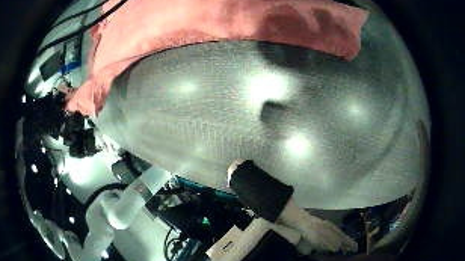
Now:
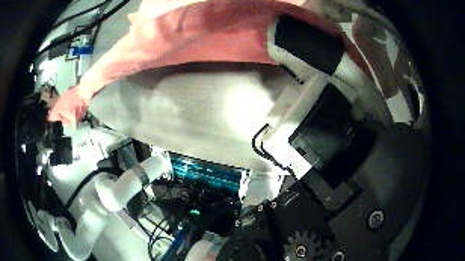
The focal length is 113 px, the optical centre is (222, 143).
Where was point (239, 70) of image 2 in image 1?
[223, 53]
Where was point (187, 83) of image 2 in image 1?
[155, 90]
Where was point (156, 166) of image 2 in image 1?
[158, 179]
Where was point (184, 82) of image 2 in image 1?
[152, 89]
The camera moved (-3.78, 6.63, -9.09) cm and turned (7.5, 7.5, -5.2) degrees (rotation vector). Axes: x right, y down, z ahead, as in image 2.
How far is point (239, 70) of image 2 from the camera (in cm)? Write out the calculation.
Match in image 1: (223, 53)
Lens distortion: too large to triangulate
Depth by eye: about 19.6 cm
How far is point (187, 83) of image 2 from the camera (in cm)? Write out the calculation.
Match in image 1: (155, 90)
Lens distortion: too large to triangulate
Depth by eye: about 24.0 cm
